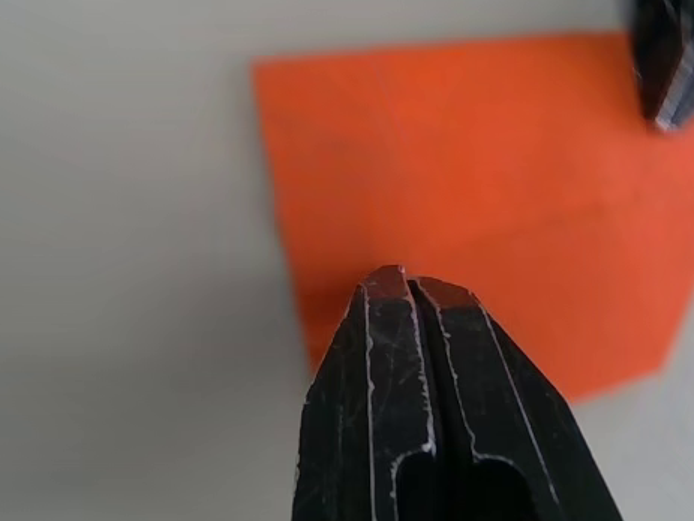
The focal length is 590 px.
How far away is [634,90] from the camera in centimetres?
11.9

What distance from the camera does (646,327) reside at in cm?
12.2

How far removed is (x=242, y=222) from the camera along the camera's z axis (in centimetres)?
9.8

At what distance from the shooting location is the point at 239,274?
10.1 centimetres

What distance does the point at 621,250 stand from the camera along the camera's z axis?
0.118 meters

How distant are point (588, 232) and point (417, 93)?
0.147 feet

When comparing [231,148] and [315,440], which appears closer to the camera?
[315,440]

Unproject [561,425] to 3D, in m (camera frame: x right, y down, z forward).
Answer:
(0.023, 0.018, 0.063)

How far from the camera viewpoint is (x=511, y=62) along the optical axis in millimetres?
110

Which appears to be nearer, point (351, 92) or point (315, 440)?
point (315, 440)

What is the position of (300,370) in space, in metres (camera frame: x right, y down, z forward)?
(-0.008, 0.019, 0.104)

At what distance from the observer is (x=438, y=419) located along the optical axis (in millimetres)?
64

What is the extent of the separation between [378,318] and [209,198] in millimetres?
39

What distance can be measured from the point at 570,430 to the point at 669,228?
0.262 feet

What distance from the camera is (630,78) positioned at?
0.118 meters

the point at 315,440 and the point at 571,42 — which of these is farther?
the point at 571,42

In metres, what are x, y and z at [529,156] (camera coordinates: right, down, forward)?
(0.035, -0.020, 0.110)

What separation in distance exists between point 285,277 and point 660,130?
0.086 meters

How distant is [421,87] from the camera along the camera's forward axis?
0.104 metres

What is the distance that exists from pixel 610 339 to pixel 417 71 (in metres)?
0.066

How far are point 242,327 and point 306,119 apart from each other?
0.037 m
